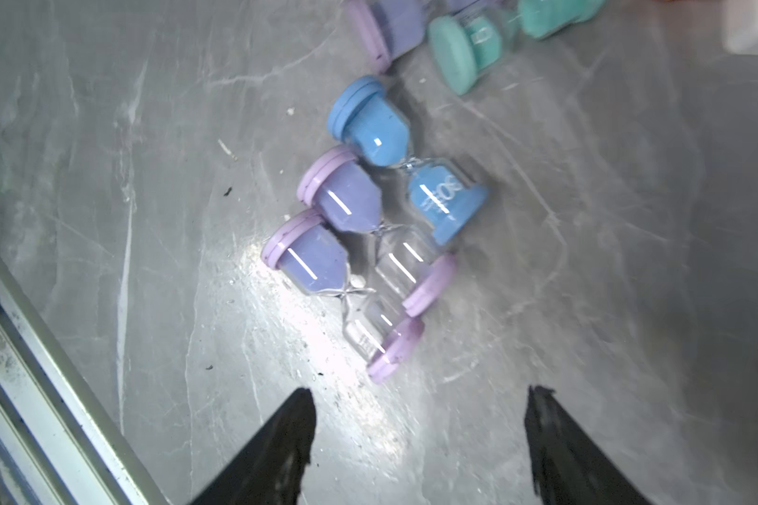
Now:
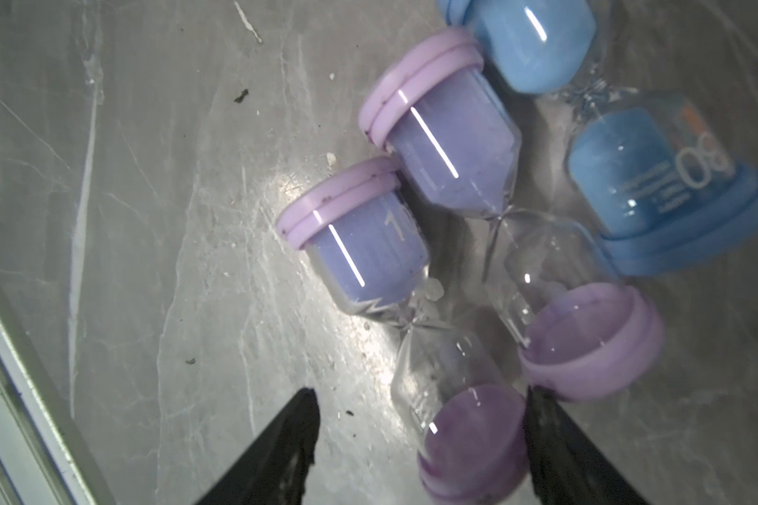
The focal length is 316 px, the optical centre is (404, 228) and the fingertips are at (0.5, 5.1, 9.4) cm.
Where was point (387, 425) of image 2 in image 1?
[345, 374]
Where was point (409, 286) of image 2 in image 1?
[338, 275]
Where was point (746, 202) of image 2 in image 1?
[466, 201]
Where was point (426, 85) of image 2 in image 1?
[328, 173]
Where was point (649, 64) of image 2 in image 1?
[447, 139]
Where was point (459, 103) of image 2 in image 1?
[347, 178]
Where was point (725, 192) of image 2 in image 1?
[459, 199]
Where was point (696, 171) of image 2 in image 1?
[446, 193]
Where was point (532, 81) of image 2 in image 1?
[382, 161]
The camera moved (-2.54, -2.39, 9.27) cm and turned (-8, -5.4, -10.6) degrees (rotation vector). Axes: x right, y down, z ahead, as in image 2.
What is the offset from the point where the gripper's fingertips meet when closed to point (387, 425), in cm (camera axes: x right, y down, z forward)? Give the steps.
Match in image 1: (345, 374)
Lens distortion: small
With the camera's turn undone = (345, 374) rotated by (8, 5.4, 10.6) degrees = (357, 312)
Shift in y = 312 - 425 = -113 px
Pixels from centre = 312 - 228 = 84 px
Depth = (focal length × move down - pixels from centre × move ahead) / shift = (316 × (-2.39) - 84 × 9.27) / (-113) = (-755.24 - 778.68) / (-113) = -1533.92 / (-113) = 13.6 cm
Right of the camera ≈ -0.7 cm
Down from the camera ≈ 8.0 cm
From the fingertips = (right, down, depth) - fingertips = (-0.7, 8.0, 13.6) - (0.5, 5.1, 9.4) = (-1.2, 2.9, 4.2) cm
Between the fingers? no
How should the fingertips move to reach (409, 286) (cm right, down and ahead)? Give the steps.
Match in image 1: (338, 275)
Lens distortion: small
With the camera's turn undone = (338, 275) rotated by (8, 5.4, 10.6) degrees = (366, 220)
Shift in y = 220 - 286 = -66 px
Pixels from centre = 220 - 228 = -8 px
Depth = (focal length × move down - pixels from centre × move ahead) / shift = (316 × (-2.39) - (-8) × 9.27) / (-66) = (-755.24 - (-74.16)) / (-66) = -681.08 / (-66) = 10.3 cm
Right of the camera = (x - centre x) × depth / focal length = (409 - 404) × 10.3 / 316 = 0.2 cm
Down from the camera = (y - centre y) × depth / focal length = (286 - 228) × 10.3 / 316 = 1.9 cm
From the fingertips = (right, down, depth) - fingertips = (0.2, 1.9, 10.3) - (0.5, 5.1, 9.4) = (-0.3, -3.2, 0.9) cm
Between the fingers? no
